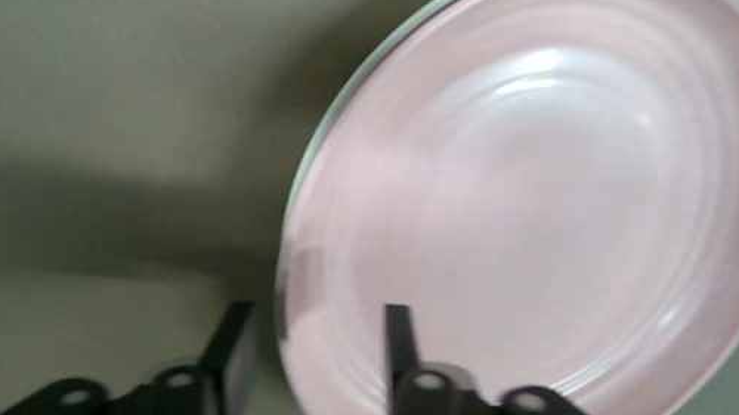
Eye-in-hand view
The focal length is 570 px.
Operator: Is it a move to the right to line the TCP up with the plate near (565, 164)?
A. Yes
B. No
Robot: A. Yes
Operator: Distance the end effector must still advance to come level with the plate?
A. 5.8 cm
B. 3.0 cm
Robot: B. 3.0 cm
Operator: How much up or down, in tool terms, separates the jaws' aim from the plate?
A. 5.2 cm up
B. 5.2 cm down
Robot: A. 5.2 cm up
